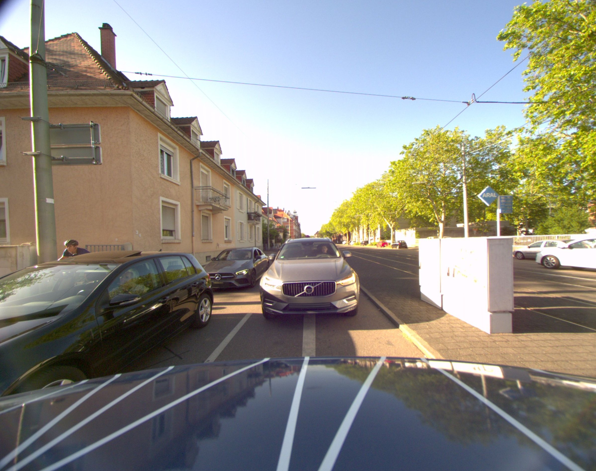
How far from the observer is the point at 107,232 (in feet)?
31.6

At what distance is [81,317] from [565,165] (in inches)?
854

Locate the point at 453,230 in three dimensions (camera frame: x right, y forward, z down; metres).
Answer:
(29.96, 42.21, -0.84)

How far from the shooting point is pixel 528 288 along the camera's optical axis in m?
6.23

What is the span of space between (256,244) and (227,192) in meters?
10.8

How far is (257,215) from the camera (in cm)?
2784

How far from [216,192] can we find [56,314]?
1293 centimetres

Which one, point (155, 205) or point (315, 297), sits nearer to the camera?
point (315, 297)

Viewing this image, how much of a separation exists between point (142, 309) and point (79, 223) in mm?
9770

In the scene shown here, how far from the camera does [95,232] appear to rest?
31.5 ft

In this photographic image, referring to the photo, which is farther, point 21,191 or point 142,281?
point 21,191

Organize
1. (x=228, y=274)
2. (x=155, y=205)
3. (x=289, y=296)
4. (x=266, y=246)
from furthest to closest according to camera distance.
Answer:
(x=266, y=246), (x=155, y=205), (x=228, y=274), (x=289, y=296)

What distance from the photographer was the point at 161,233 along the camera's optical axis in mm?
11539

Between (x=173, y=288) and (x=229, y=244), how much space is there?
1701cm

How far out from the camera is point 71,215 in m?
9.66

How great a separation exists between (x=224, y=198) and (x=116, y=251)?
8.69m

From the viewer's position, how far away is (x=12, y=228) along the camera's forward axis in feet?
32.1

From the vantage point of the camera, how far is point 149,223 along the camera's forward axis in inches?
420

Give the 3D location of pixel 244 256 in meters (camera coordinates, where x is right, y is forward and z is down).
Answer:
(-2.52, 10.81, 1.00)

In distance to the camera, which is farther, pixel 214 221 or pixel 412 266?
pixel 214 221

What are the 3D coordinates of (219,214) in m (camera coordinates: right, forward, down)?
(-5.93, 17.52, -1.58)

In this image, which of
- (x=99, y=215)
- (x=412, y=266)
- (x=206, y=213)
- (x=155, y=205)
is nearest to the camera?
(x=99, y=215)

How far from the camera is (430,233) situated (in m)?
42.5
